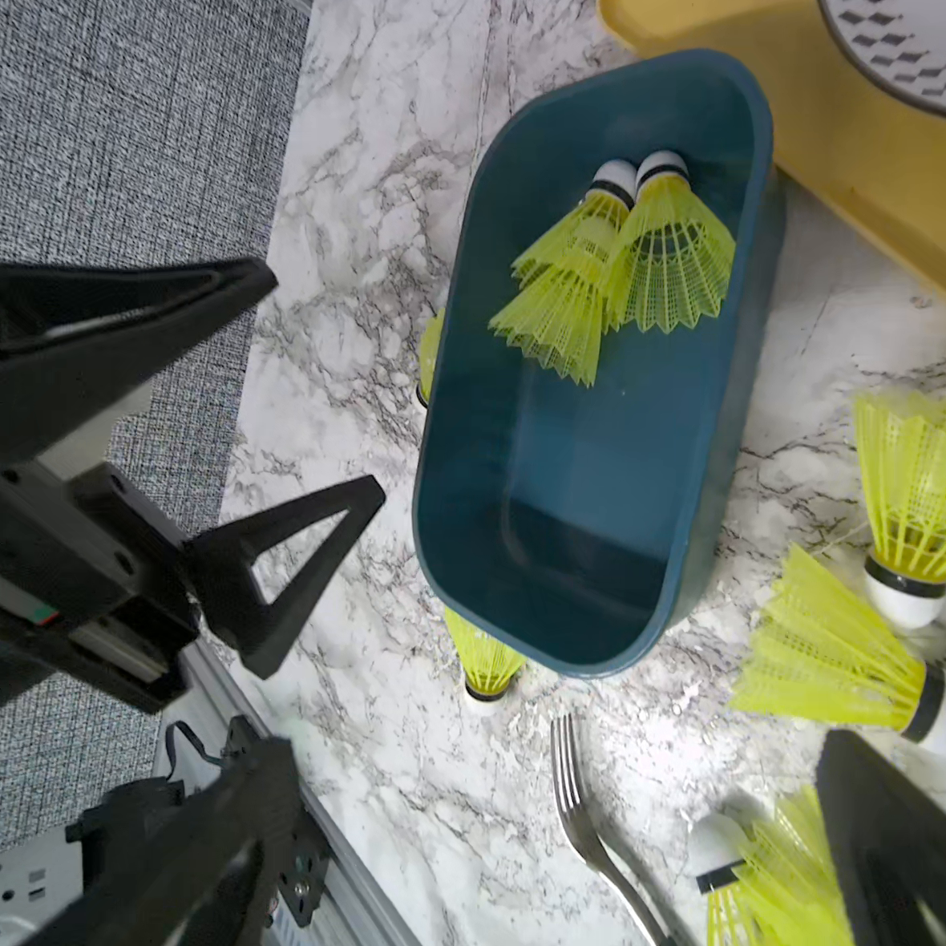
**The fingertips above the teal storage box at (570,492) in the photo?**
No.

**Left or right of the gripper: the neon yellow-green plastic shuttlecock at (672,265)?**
That's right.

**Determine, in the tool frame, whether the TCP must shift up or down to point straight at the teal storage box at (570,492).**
You'd move down.

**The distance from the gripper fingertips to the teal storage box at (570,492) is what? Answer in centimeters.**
approx 22.1 cm

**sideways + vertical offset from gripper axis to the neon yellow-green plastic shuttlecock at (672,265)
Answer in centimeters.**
Go 5.6 cm right and 5.2 cm up.

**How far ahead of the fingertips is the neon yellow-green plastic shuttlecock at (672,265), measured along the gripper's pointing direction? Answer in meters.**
I'd say 0.219 m.

